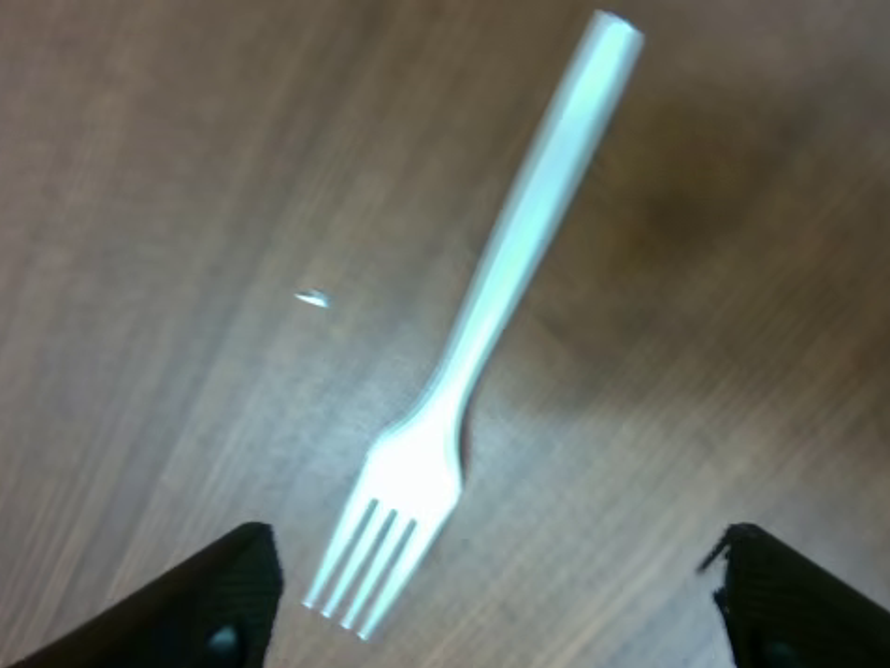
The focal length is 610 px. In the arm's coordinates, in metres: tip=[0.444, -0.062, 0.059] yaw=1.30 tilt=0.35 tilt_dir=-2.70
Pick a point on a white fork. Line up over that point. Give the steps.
White fork: at (404, 494)
Spot straight below the gripper: (563, 413)
Error right in the image: about -0.046 m
Error up in the image: about -0.029 m
Image right, in the arm's axes = (cos(yaw), sin(yaw)) = (cos(1.30), sin(1.30)) = (0.267, 0.964)
Image up, in the arm's axes = (-sin(yaw), cos(yaw)) = (-0.964, 0.267)
Move = error right * image right + error up * image up = -0.046 * (0.267, 0.964) + (-0.029) * (-0.964, 0.267) = (0.016, -0.052) m
Goal = tip + move = (0.444, -0.062) + (0.016, -0.052) = (0.460, -0.114) m
Distance to move = sqrt(0.016^2 + (-0.052)^2) = 0.054 m
Lined up already (within 0.02 m)? 0.054 >= 0.02, so no
